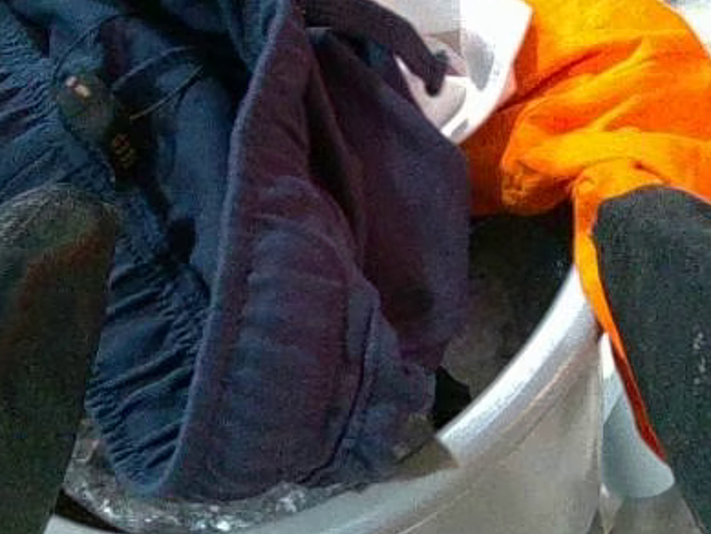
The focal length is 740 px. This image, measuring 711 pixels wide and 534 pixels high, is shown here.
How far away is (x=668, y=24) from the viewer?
27.2 cm

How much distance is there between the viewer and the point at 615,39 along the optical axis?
0.267 meters

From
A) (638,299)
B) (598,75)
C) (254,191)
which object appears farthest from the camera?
(598,75)

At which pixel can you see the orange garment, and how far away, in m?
[624, 116], 0.252 m

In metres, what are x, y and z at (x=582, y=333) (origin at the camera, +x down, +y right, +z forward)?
(0.020, 0.069, 0.230)

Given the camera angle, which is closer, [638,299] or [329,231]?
[638,299]

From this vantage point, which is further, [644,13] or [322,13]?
[644,13]

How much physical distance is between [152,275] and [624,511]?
2.206ft

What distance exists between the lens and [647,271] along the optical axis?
0.301ft

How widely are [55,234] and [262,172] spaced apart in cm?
8.8

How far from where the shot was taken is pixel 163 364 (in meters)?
0.204

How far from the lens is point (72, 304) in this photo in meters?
0.087

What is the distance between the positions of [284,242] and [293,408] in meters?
0.039

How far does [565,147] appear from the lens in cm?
25.4

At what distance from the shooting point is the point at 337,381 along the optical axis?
0.183 meters

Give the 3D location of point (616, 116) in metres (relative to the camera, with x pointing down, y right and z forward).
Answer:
(-0.052, 0.090, 0.253)

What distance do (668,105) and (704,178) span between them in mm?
34

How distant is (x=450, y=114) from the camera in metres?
0.249
